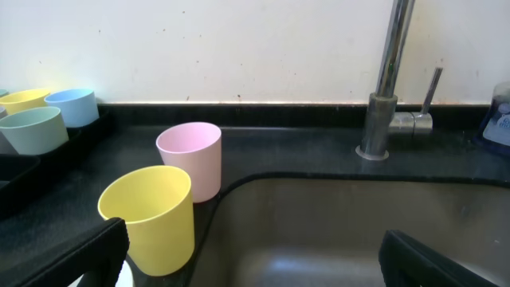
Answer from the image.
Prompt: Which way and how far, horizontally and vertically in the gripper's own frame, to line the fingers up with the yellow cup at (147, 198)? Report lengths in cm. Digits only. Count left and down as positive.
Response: 10.8, 9.3

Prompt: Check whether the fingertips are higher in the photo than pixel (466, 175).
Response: no

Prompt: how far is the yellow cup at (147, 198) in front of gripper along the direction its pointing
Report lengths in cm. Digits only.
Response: 13.2

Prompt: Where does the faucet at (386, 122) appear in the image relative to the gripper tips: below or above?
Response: above

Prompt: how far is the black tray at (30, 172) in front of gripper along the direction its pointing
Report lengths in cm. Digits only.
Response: 20.5

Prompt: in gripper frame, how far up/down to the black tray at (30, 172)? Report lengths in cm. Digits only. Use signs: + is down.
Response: 11.4

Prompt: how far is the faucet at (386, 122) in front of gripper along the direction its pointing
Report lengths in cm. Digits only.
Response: 27.2

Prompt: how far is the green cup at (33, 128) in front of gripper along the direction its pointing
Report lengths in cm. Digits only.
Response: 24.9

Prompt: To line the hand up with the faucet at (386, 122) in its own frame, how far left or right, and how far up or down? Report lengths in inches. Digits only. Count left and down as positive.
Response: -7.1, 2.7

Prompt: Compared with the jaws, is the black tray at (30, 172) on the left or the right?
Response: left

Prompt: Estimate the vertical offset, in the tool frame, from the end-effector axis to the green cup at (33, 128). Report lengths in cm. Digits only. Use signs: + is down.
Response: 7.1

